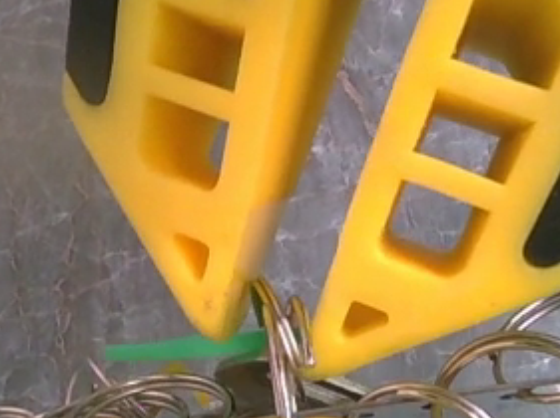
pixel (130, 325) or pixel (270, 186) nearer camera = pixel (270, 186)
line length pixel (250, 166) to pixel (559, 285) = 1.5in
distance from pixel (270, 186) to pixel (471, 34) = 1.2in
Euclidean pixel (130, 325)–pixel (256, 134) = 6.9in
viewer distance to pixel (250, 166) = 3.6in
sensor-to-pixel (471, 34) distance = 3.5in
range to pixel (242, 132) = 3.5in
